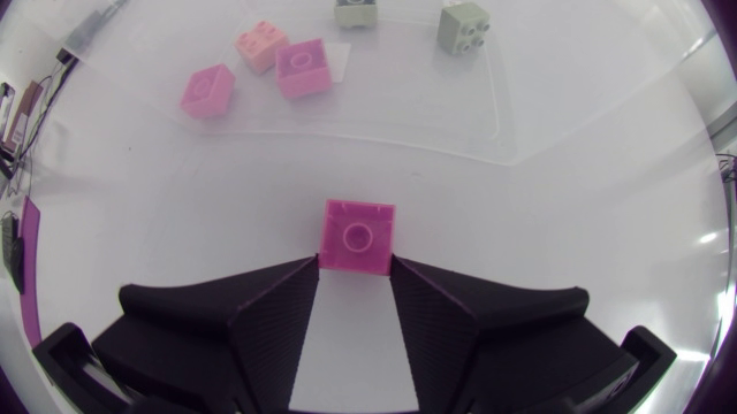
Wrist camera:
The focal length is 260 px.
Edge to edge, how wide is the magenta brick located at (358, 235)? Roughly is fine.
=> Approx. 3 centimetres
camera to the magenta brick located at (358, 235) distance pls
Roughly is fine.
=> Approx. 11 centimetres
